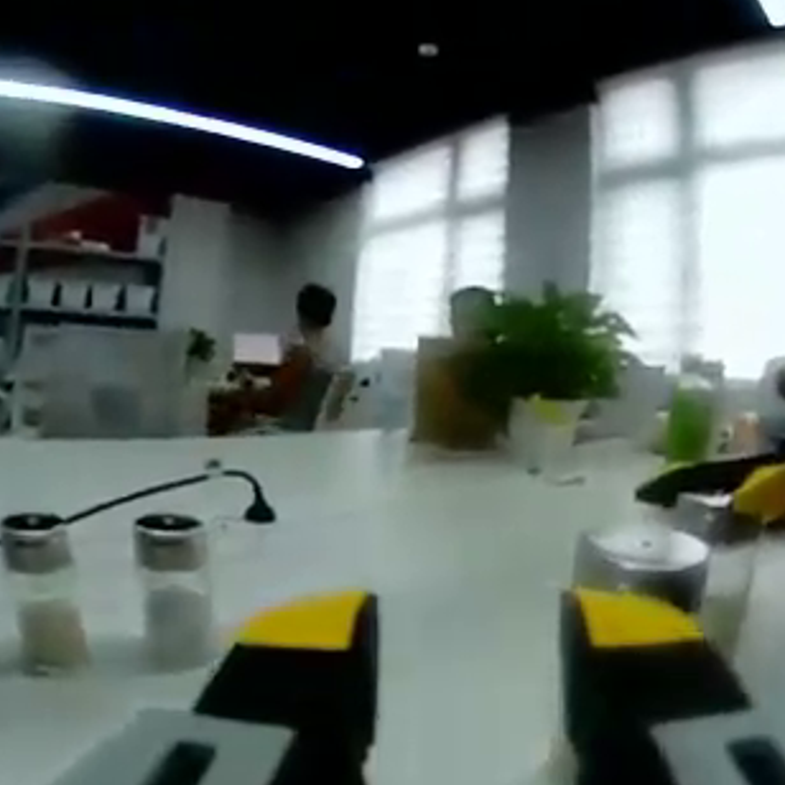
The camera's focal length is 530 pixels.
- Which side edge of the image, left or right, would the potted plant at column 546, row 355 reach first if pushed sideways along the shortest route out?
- right
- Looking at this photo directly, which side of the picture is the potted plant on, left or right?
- right
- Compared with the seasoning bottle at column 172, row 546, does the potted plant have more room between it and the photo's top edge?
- no
